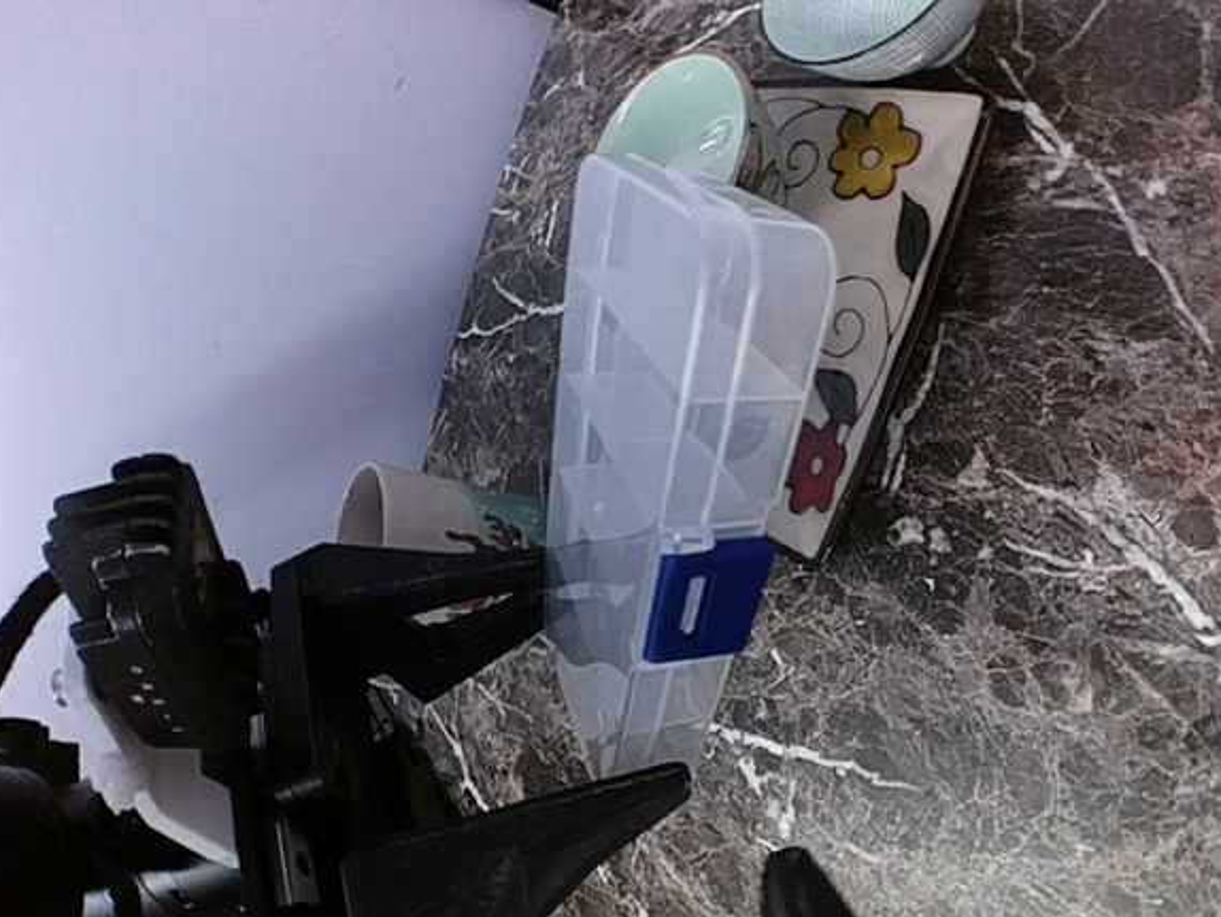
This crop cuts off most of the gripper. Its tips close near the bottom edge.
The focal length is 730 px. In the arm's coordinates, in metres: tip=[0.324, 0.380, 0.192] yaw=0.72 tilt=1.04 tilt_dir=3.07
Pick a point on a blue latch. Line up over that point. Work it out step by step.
Blue latch: pixel (705, 605)
Going straight down, the gripper lands at: (1067, 740)
Gap right in the image ≈ -0.009 m
Gap up in the image ≈ 0.041 m
Image right, in the arm's axes = (cos(yaw), sin(yaw)) = (cos(0.72), sin(0.72)) = (0.752, 0.659)
Image up, in the arm's axes = (-sin(yaw), cos(yaw)) = (-0.659, 0.752)
Move = gap right × image right + gap up × image up = -0.009 × (0.752, 0.659) + 0.041 × (-0.659, 0.752) = (-0.034, 0.025) m
New position = tip + move = (0.324, 0.380) + (-0.034, 0.025) = (0.290, 0.405) m
Length of the move = √((-0.034)² + 0.025²) = 0.042 m
Lined up already (within 0.02 m)? 0.042 ≥ 0.02, so no
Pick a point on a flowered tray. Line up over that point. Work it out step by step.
Flowered tray: pixel (881, 160)
Going straight down, the gripper lands at: (1067, 740)
Gap right in the image ≈ -0.041 m
Gap up in the image ≈ 0.238 m
Image right, in the arm's axes = (cos(yaw), sin(yaw)) = (cos(0.72), sin(0.72)) = (0.752, 0.659)
Image up, in the arm's axes = (-sin(yaw), cos(yaw)) = (-0.659, 0.752)
Move = gap right × image right + gap up × image up = -0.041 × (0.752, 0.659) + 0.238 × (-0.659, 0.752) = (-0.188, 0.152) m
New position = tip + move = (0.324, 0.380) + (-0.188, 0.152) = (0.136, 0.532) m
Length of the move = √((-0.188)² + 0.152²) = 0.242 m
Lined up already (within 0.02 m)? 0.242 ≥ 0.02, so no
